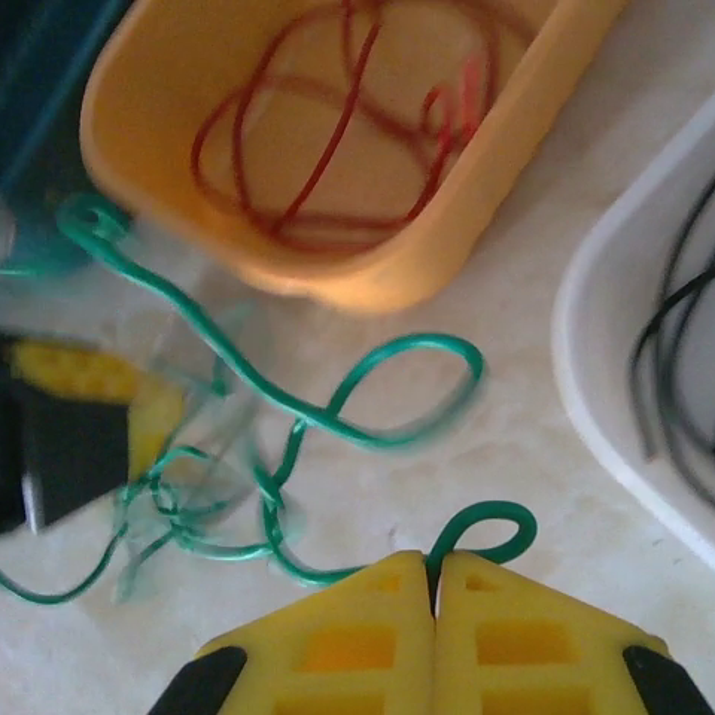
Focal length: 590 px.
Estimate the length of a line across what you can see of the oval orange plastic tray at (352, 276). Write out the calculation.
True size ≈ 16.8 cm
Edges: (82, 157), (531, 157)
Size in pixels = 531 − 82 = 449 px
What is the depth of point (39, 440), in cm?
19.0
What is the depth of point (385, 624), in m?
0.07
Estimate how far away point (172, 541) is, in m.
0.24
